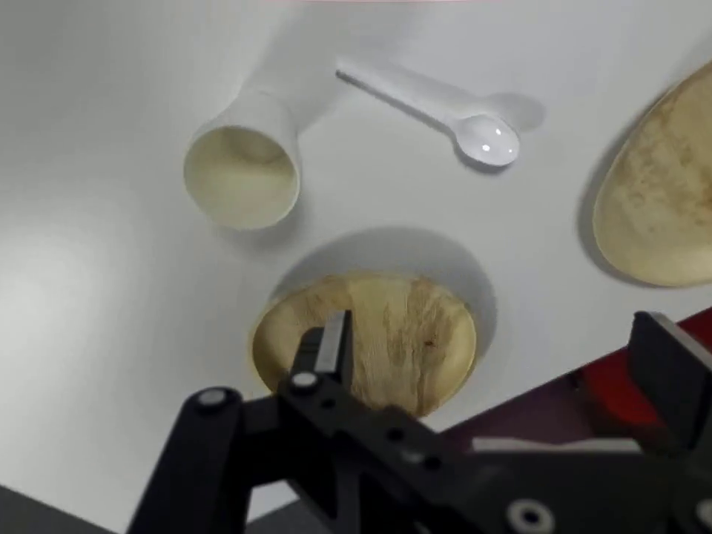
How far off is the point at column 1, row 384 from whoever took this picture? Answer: About 61.1 cm
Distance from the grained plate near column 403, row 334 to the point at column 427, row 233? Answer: About 12.9 cm
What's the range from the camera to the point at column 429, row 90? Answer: About 40.7 cm
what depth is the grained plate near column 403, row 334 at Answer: About 56.2 cm
